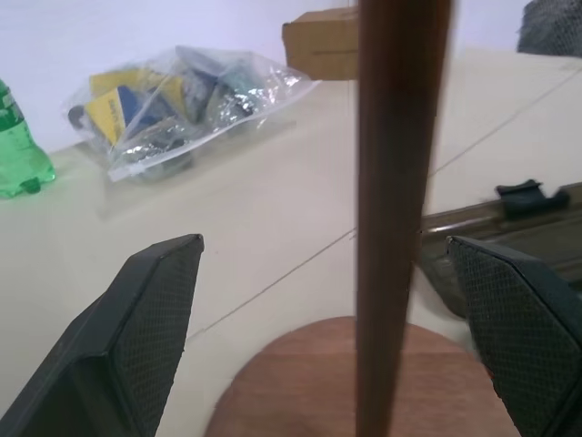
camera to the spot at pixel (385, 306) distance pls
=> 85 millimetres.
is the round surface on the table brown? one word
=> Yes
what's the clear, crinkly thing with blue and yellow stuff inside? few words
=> a clear plastic bag
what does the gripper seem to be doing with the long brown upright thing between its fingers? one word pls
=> Grasping
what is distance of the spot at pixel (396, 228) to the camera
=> 69 millimetres.
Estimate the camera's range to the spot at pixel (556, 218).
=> 258 millimetres.
